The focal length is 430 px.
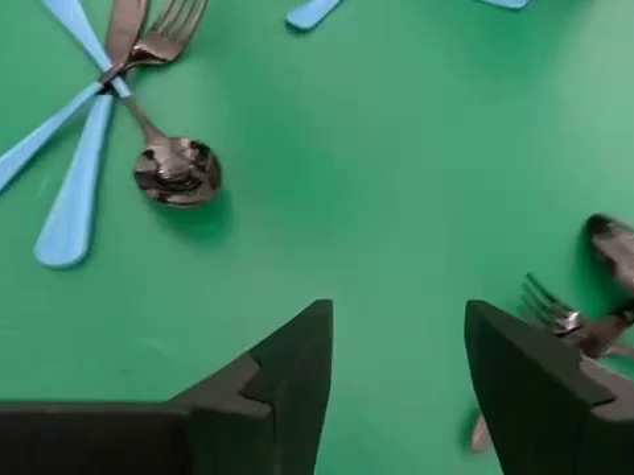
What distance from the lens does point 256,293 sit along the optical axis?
21.4 cm

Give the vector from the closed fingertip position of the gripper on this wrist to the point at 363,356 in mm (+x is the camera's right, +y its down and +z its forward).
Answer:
(2, 39, 98)

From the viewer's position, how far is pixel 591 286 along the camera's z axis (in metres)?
0.227

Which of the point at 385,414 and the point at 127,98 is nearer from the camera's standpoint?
the point at 385,414

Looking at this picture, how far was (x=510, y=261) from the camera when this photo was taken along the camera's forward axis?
0.229 meters

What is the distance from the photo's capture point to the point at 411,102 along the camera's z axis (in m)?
0.268

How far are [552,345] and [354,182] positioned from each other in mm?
177

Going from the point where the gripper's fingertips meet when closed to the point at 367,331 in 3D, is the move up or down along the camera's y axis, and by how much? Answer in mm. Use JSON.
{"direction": "down", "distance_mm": 28}

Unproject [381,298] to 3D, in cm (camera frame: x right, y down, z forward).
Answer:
(3.3, 3.2, 21.7)

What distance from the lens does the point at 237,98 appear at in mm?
259

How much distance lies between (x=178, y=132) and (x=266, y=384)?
0.213 m

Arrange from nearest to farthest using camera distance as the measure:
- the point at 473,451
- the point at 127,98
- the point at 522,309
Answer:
the point at 473,451 < the point at 522,309 < the point at 127,98

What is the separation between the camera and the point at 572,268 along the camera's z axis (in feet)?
0.757

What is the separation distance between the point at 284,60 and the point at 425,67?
94mm

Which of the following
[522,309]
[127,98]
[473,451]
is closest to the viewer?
[473,451]

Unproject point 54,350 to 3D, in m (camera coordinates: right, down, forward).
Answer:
(-0.115, 0.050, 0.199)

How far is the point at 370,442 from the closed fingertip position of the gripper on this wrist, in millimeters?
111

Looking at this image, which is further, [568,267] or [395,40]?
[395,40]

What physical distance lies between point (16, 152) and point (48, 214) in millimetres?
39

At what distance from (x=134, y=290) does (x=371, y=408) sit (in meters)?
0.125

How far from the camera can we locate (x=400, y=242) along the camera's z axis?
23.0 cm

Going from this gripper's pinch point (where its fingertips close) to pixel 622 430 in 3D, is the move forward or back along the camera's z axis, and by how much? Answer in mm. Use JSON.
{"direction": "back", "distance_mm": 59}

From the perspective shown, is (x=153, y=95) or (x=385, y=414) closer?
(x=385, y=414)

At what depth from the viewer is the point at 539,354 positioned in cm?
7.0

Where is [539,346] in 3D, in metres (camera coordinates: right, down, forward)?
(0.041, 0.020, 0.073)

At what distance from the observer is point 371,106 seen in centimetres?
26.4

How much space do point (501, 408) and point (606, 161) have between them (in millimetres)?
253
